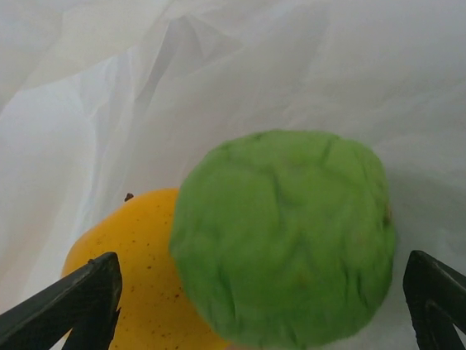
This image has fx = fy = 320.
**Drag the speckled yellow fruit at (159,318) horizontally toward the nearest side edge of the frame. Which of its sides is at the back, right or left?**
right

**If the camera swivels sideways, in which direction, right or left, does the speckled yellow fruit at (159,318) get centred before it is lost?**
left

